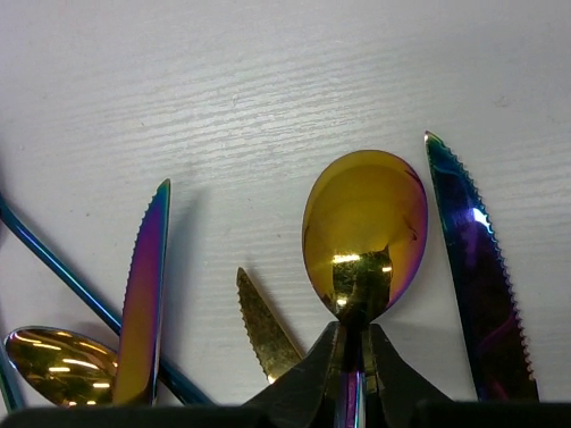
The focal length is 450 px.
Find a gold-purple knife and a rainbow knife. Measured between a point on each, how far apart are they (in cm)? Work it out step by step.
Gold-purple knife: pixel (134, 385), depth ~ 16.5 cm
Rainbow knife: pixel (502, 374), depth ~ 14.7 cm
Difference in the image plane ~ 13.1 cm
Depth difference = 16.5 - 14.7 = 1.8 cm
Distance = sqrt(difference in the image plane**2 + depth difference**2) = sqrt(13.1**2 + 1.8**2) = 13.2 cm
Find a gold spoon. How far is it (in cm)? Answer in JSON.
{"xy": [66, 366], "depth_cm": 16.3}
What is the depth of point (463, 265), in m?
0.144
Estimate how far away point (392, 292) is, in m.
0.137
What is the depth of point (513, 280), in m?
0.145
